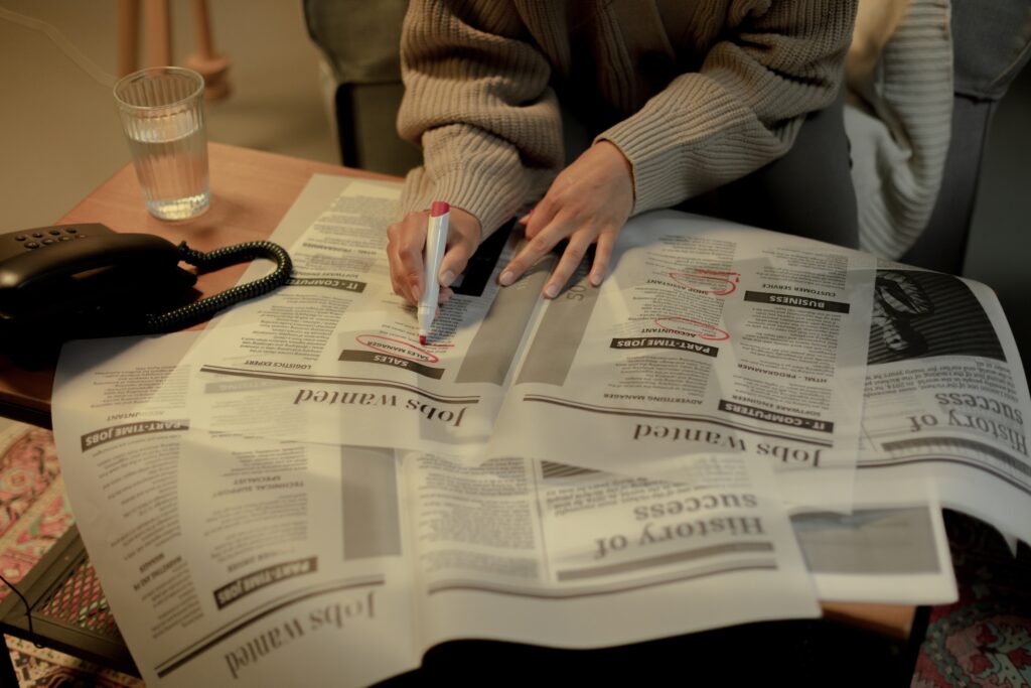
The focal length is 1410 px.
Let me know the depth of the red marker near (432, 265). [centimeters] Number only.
113.4
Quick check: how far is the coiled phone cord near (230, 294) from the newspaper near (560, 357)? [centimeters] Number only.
27.4
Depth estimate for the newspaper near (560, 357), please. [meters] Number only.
1.084
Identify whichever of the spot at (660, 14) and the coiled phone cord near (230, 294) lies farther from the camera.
spot at (660, 14)
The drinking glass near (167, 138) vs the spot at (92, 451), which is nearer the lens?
spot at (92, 451)
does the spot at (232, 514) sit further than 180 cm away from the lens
no
